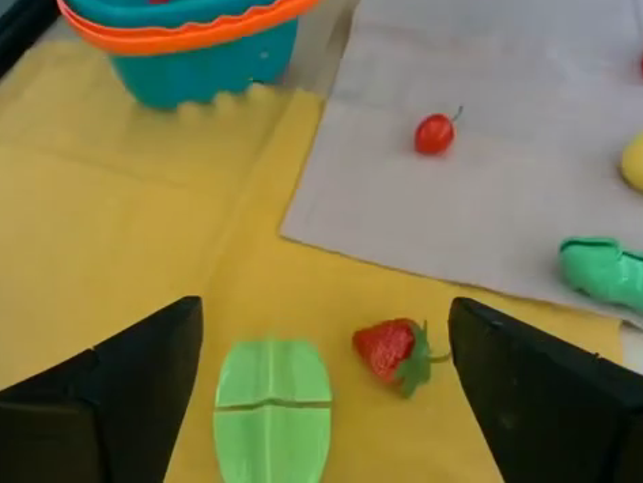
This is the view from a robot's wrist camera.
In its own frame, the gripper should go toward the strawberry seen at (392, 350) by 4.2cm right and 6.0cm down.
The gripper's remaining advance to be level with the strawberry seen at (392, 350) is 7.7cm.
